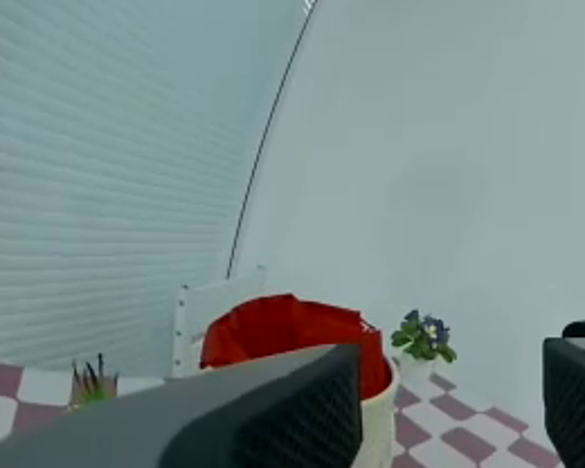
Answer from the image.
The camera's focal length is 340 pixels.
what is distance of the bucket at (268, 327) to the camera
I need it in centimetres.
The distance from the camera to the bucket at (268, 327) is 39.7 centimetres.
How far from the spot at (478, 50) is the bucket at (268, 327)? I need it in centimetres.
The direct distance between the bucket at (268, 327) and the spot at (478, 50) works out to 103.4 centimetres.
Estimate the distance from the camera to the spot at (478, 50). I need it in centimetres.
The spot at (478, 50) lies at roughly 88.2 centimetres from the camera.
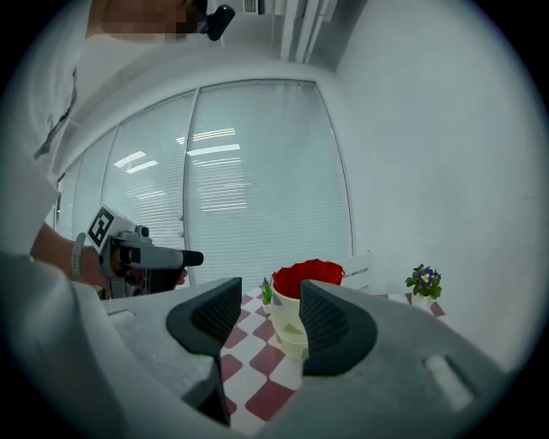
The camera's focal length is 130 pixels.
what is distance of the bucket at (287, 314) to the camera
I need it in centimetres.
The distance from the camera to the bucket at (287, 314) is 23.4 centimetres.
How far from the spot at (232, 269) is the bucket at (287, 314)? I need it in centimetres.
The direct distance between the bucket at (287, 314) and the spot at (232, 269) works out to 57.8 centimetres.
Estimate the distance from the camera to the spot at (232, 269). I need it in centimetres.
The spot at (232, 269) lies at roughly 72.9 centimetres from the camera.
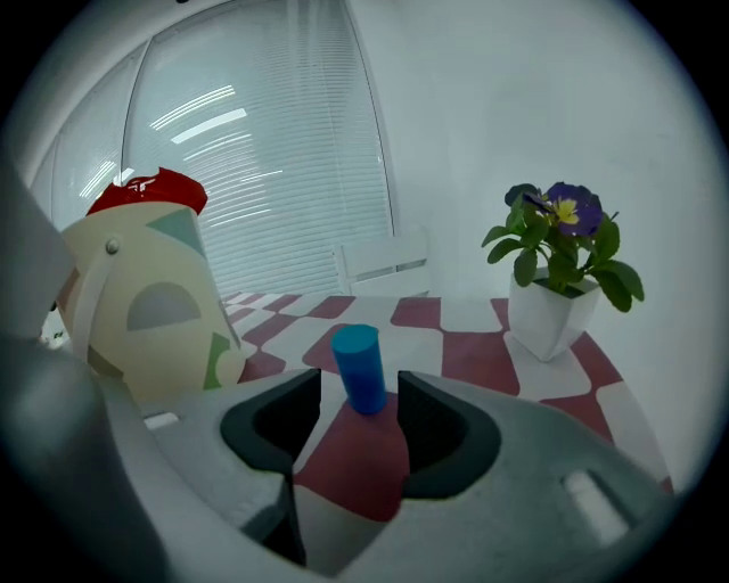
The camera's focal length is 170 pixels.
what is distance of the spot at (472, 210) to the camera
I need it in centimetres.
The distance from the camera to the spot at (472, 210) is 51.3 centimetres.
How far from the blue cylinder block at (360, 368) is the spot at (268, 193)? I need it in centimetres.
The direct distance between the spot at (268, 193) and the blue cylinder block at (360, 368) works out to 62.3 centimetres.
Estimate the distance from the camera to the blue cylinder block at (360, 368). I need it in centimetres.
The blue cylinder block at (360, 368) lies at roughly 9.2 centimetres from the camera.
